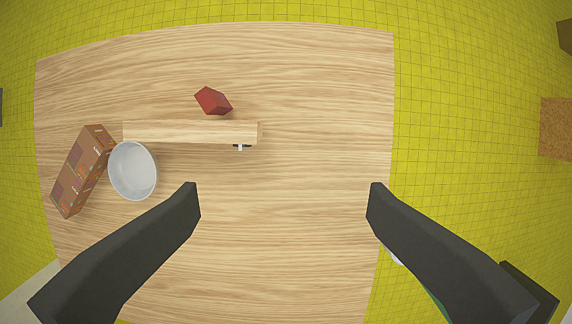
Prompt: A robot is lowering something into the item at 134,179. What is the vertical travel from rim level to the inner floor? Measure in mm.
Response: 29 millimeters

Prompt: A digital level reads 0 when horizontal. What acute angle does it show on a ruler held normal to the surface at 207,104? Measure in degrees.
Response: 90 deg

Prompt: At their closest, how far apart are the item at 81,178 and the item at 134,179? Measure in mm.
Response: 4 millimeters

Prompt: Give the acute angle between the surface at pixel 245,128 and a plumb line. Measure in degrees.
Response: 90 deg

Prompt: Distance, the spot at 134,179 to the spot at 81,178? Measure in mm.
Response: 106 millimeters

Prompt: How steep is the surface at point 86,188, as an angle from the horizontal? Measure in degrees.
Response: 90 deg

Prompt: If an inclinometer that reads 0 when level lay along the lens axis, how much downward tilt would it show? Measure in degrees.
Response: 80 deg

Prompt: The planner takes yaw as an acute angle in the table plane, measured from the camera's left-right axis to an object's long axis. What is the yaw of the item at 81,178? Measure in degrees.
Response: 44 deg

